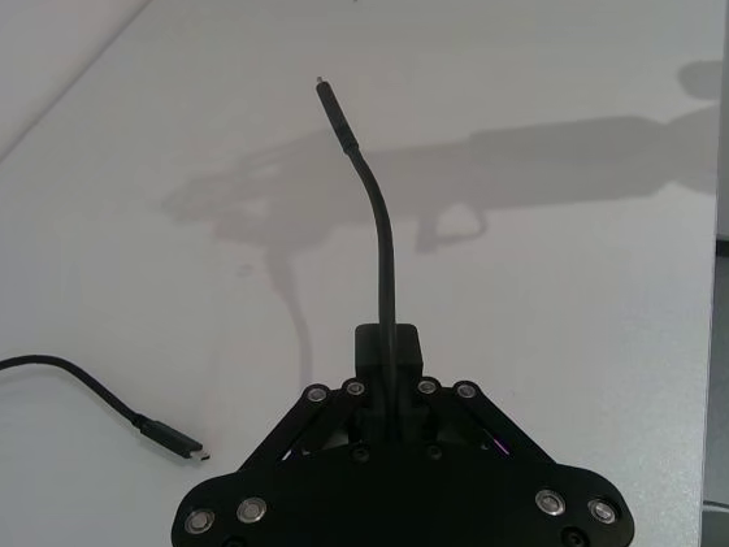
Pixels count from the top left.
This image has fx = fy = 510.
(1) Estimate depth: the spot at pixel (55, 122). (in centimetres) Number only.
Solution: 46.1
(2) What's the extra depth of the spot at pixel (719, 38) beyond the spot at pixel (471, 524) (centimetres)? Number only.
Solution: 31.5
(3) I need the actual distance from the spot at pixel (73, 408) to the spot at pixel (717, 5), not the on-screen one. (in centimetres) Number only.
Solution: 57.6
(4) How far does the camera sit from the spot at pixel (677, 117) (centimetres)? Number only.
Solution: 35.6
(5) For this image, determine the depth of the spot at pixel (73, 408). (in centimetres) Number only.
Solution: 27.2
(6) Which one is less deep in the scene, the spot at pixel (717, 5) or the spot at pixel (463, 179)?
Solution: spot at pixel (463, 179)
